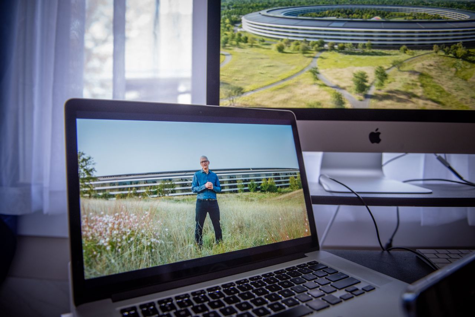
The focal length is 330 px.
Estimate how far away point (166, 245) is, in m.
0.401
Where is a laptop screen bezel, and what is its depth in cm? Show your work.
Position in the image: (176, 268)
Endpoints: (68, 205), (308, 190)
Apparent size = √((308 − 68)² + (205 − 190)²) = 240 px
Actual size ≈ 29.5 cm
Distance = focal length × actual size ÷ apparent size = 330 × 29.5 ÷ 240 = 40.6 cm
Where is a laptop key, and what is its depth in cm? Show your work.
Position in the image: (345, 283)
Endpoints: (331, 286), (360, 281)
Apparent size = √((360 − 331)² + (286 − 281)²) = 29 px
Actual size ≈ 3.5 cm
Distance = focal length × actual size ÷ apparent size = 330 × 3.5 ÷ 29 = 39.8 cm
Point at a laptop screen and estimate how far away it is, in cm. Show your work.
Position in the image: (181, 192)
Endpoints: (69, 200), (306, 185)
Apparent size = √((306 − 69)² + (200 − 185)²) = 237 px
Actual size ≈ 30.6 cm
Distance = focal length × actual size ÷ apparent size = 330 × 30.6 ÷ 237 = 42.6 cm
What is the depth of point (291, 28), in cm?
63.8
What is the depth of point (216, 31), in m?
0.617
